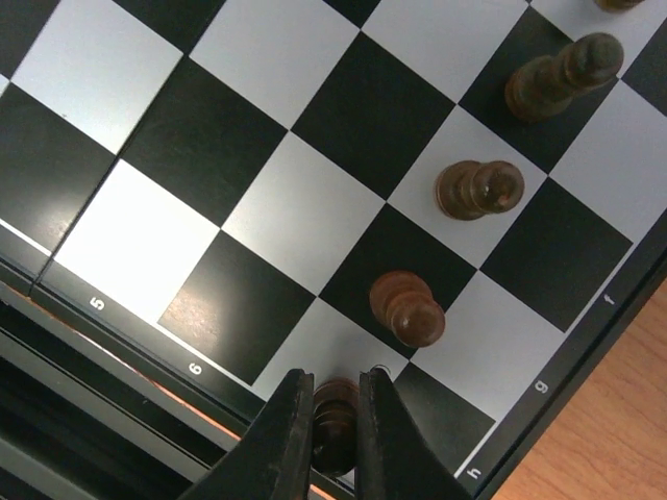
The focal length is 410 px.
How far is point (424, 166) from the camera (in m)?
0.109
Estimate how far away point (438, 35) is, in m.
0.105
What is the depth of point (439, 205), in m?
0.108
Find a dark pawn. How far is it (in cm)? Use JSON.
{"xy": [543, 88], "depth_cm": 9.4}
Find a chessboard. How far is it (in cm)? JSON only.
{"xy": [221, 166], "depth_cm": 10.7}
